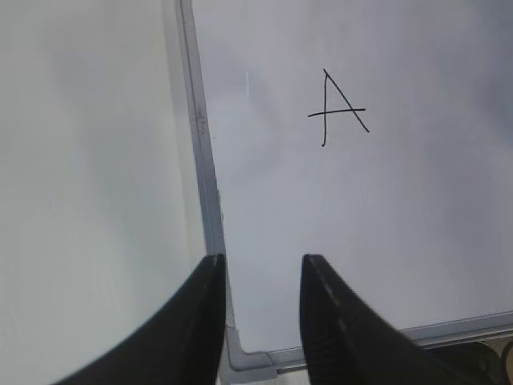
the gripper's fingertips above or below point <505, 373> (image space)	above
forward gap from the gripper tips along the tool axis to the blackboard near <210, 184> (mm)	248
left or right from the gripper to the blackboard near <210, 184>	left
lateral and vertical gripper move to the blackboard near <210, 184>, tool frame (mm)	left 50, then down 62
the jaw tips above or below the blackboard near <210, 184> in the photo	below
